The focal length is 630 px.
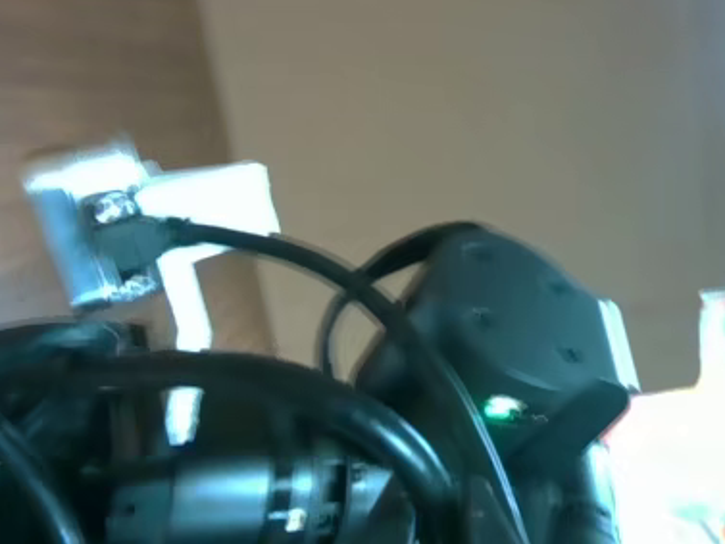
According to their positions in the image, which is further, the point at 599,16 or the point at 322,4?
the point at 322,4

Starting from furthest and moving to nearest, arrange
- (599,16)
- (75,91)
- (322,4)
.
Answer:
(322,4) → (599,16) → (75,91)

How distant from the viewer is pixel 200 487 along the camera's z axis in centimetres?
18.4

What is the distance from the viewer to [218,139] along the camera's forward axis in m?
0.886

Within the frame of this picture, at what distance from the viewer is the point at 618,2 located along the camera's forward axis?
762 mm

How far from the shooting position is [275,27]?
852 mm

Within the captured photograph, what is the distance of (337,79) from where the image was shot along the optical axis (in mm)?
856

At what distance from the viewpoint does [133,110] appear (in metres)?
0.703

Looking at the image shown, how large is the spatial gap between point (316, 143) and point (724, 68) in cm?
55.2

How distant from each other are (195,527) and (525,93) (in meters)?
0.752

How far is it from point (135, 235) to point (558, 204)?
0.763 metres

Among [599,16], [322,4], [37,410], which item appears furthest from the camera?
[322,4]

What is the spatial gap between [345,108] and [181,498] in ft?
2.433

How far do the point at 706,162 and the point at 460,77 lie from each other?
1.152 ft

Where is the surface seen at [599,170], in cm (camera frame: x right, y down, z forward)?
(32.3, -14.0, 82.0)

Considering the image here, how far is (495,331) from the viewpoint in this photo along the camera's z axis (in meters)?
0.157

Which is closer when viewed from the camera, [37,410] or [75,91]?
[37,410]

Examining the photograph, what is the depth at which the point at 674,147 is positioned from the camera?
2.599ft

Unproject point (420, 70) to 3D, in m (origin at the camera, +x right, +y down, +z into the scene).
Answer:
(0.079, -0.269, 0.833)

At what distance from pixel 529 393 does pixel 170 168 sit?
684 millimetres

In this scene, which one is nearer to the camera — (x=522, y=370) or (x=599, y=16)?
(x=522, y=370)

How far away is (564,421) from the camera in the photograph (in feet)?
0.543

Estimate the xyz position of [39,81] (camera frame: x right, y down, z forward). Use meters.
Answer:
(-0.275, -0.164, 0.577)
